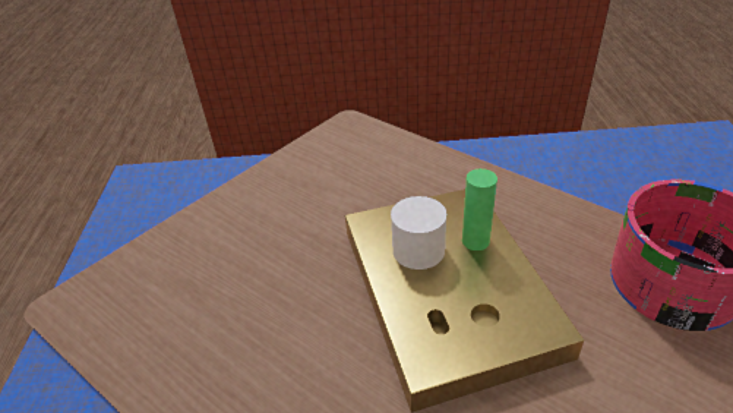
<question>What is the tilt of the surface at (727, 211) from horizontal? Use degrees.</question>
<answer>89</answer>
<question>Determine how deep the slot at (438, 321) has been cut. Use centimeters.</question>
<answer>1.2</answer>
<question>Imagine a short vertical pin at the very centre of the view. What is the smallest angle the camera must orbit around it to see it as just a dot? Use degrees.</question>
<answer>50</answer>
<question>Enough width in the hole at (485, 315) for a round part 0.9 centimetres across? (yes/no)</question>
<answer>yes</answer>
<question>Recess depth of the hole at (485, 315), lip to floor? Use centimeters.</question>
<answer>0.7</answer>
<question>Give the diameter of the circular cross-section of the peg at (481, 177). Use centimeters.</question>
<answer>1.9</answer>
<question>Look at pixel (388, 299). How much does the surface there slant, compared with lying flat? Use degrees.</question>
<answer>0</answer>
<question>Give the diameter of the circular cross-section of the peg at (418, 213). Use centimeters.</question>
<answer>3.6</answer>
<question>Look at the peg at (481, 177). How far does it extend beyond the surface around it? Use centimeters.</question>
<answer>5.4</answer>
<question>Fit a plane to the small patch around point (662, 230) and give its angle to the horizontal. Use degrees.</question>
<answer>86</answer>
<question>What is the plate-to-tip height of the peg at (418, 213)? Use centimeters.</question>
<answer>3.3</answer>
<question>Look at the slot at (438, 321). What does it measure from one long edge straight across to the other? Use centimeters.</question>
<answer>1.0</answer>
